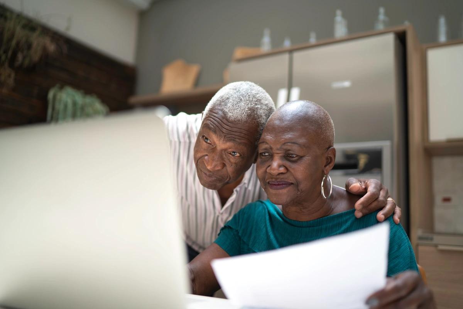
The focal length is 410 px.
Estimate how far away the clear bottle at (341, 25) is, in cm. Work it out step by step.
Edges: (339, 9), (339, 38)
Physical size: about 21.1 cm
Apparent size = 38 - 9 = 29 px
Distance = focal length * physical size / apparent size = 410 * 21.1 / 29 = 298.3 cm
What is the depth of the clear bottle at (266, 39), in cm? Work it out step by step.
Edges: (266, 28), (265, 51)
Physical size: about 19.2 cm
Apparent size = sqrt((266 - 265)^2 + (51 - 28)^2) = 23 px
Distance = focal length * physical size / apparent size = 410 * 19.2 / 23 = 342.3 cm
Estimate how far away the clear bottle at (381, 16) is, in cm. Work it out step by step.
Edges: (383, 6), (377, 30)
Physical size: about 17.2 cm
Apparent size = sqrt((383 - 377)^2 + (30 - 6)^2) = 25 px
Distance = focal length * physical size / apparent size = 410 * 17.2 / 25 = 282.1 cm
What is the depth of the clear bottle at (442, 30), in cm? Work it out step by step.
Edges: (442, 14), (442, 42)
Physical size: about 18.7 cm
Apparent size = 42 - 14 = 28 px
Distance = focal length * physical size / apparent size = 410 * 18.7 / 28 = 273.8 cm
